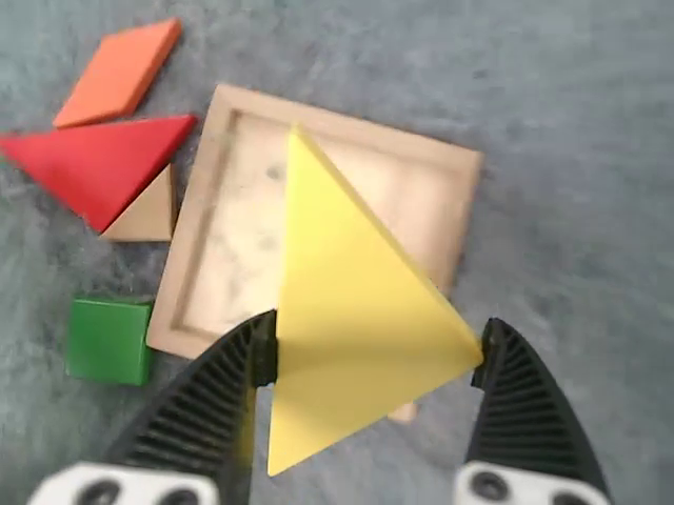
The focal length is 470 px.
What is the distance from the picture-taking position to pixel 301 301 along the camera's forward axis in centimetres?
11.1

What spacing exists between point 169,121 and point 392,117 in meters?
0.106

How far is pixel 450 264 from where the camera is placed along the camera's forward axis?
8.54 inches

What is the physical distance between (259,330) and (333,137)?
130mm

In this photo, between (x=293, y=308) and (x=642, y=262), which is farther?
(x=642, y=262)

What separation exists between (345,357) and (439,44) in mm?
172

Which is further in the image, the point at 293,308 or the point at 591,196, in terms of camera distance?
the point at 591,196

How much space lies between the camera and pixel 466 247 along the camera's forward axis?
0.715 feet

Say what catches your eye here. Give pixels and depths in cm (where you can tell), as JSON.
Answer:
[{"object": "yellow triangle", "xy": [348, 305]}, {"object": "tray", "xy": [348, 125], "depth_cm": 22.1}]

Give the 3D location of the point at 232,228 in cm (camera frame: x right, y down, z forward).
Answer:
(-5.4, -1.1, 22.4)

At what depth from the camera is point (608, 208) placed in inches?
8.51

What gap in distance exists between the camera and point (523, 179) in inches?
8.61

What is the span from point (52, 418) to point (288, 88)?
7.57 inches

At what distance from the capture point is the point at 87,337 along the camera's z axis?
22.0cm

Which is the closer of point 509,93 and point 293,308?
point 293,308

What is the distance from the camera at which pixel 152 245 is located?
0.740ft

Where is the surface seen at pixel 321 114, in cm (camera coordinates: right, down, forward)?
(-1.2, -6.5, 22.2)

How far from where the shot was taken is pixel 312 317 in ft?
0.368
